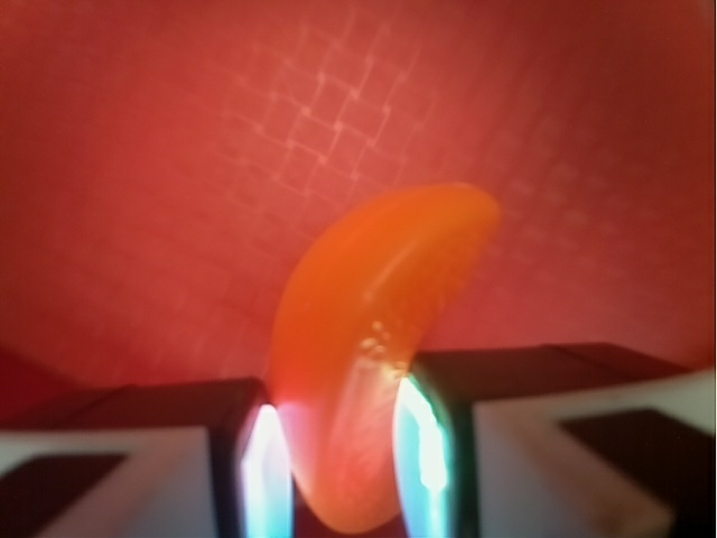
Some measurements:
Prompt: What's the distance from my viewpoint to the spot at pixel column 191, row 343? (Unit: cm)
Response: Roughly 9.0 cm from the viewpoint.

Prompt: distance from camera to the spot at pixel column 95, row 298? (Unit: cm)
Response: 8.9 cm from the camera.

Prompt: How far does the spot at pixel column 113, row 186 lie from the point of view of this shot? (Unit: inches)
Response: 3.4 in or so.

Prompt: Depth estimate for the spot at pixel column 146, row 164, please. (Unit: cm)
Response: I'd estimate 8.6 cm.

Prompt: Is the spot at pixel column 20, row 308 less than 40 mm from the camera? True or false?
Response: False

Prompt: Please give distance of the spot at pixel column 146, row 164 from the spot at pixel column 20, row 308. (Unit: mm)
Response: About 51 mm.

